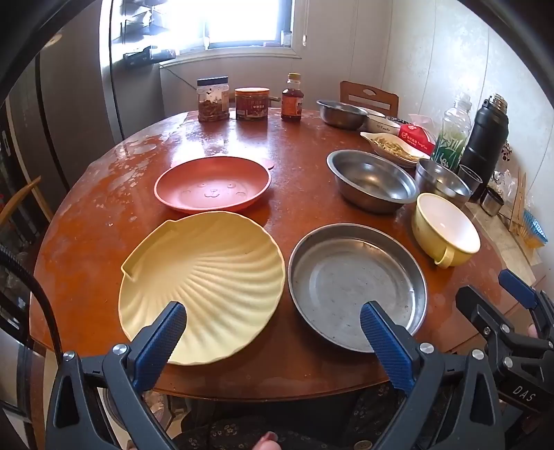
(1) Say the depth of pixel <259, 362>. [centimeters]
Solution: 14.3 cm
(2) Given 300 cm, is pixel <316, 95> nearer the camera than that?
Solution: yes
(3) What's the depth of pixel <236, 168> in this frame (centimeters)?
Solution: 30.2 cm
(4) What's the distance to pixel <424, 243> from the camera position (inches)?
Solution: 8.3 in
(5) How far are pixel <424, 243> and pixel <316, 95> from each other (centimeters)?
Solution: 140.7 cm
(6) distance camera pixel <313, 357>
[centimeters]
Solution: 14.7 cm
